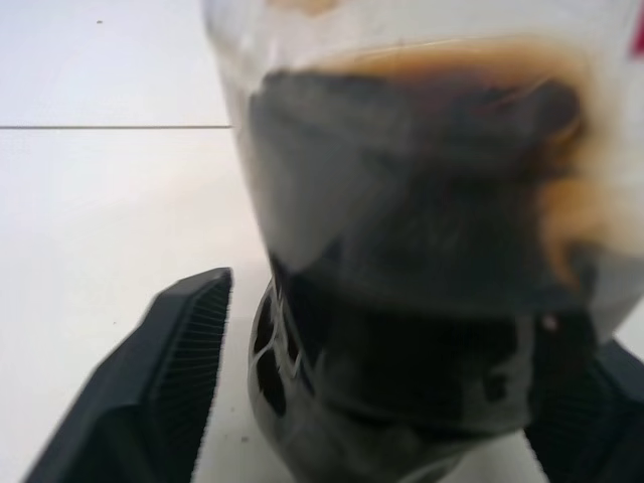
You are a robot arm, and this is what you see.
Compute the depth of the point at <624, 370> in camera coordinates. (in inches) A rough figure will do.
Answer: 3 in or so.
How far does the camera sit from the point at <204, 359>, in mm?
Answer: Maybe 78 mm.
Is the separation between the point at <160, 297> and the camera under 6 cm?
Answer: No
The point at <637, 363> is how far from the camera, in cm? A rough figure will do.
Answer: Approximately 7 cm.
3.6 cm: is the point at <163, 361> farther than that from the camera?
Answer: Yes
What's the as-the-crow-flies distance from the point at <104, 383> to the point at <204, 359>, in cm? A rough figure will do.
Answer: Looks like 2 cm.
